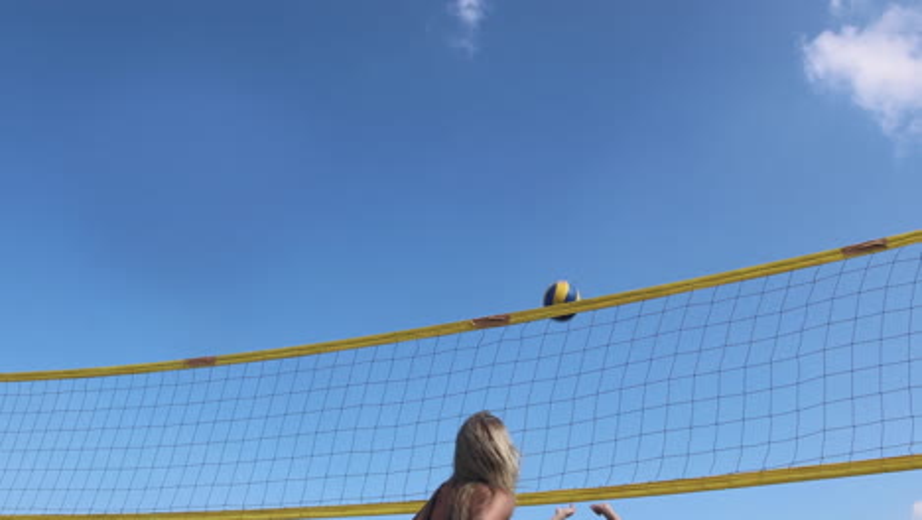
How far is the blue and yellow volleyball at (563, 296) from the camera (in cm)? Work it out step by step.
Edges: (561, 280), (561, 322)
True span: about 34.9 cm
Span in the image = 322 - 280 = 42 px
Focal length: about 780 px
Distance = focal length * true span / span in the image = 780 * 34.9 / 42 = 648.1 cm
